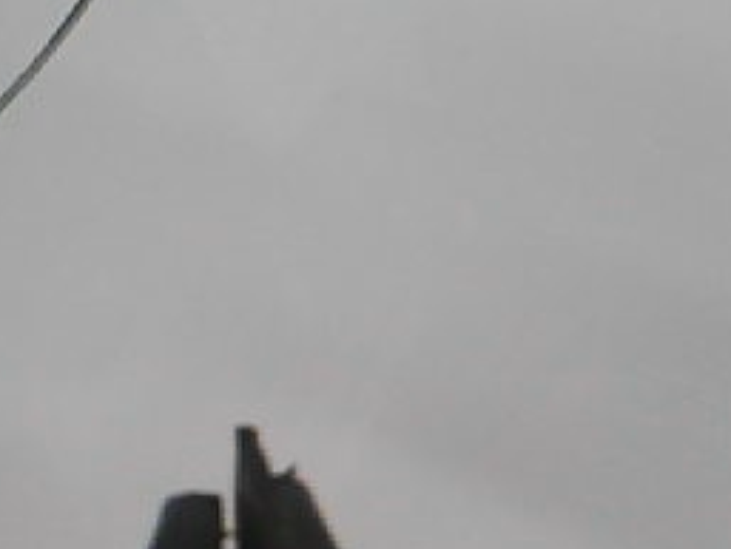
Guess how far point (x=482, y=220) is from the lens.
37.2 cm

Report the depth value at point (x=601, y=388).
36.7 cm

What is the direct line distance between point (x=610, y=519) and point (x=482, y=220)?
8.3 cm

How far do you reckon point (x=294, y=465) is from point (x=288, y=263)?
5.8 cm

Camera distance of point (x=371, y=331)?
38.9 cm

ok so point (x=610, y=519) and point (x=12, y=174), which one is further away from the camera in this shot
Point (x=12, y=174)

